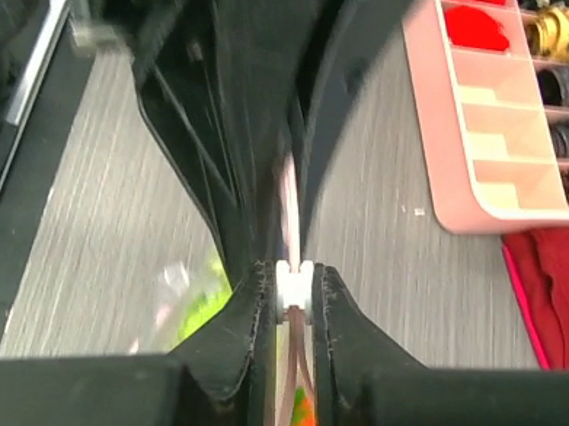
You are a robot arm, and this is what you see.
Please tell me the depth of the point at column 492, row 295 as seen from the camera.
approximately 55.8 centimetres

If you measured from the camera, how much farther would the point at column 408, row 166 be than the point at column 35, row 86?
approximately 8.4 centimetres

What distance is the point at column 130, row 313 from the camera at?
approximately 45.6 centimetres

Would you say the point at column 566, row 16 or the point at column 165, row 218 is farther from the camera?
the point at column 566, row 16

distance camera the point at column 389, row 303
approximately 52.3 centimetres

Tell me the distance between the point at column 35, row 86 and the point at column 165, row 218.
approximately 15.9 centimetres

